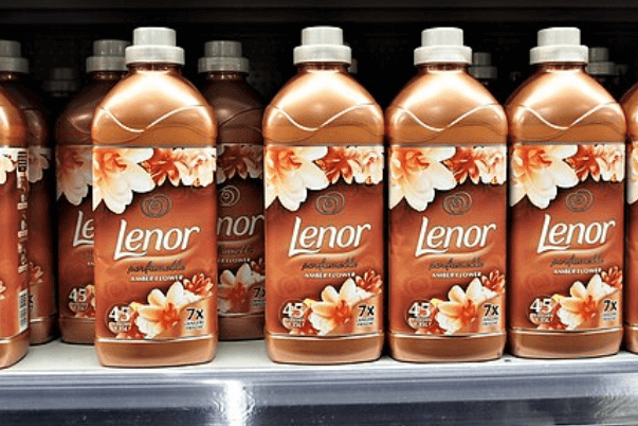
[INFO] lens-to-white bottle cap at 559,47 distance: 908 millimetres
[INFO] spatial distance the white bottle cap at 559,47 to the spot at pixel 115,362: 442 millimetres
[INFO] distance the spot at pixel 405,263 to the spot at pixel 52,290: 329 millimetres
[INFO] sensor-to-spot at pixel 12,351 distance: 887 millimetres
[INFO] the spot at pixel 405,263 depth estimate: 895 millimetres
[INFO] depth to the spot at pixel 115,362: 881 millimetres
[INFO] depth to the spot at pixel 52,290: 996 millimetres
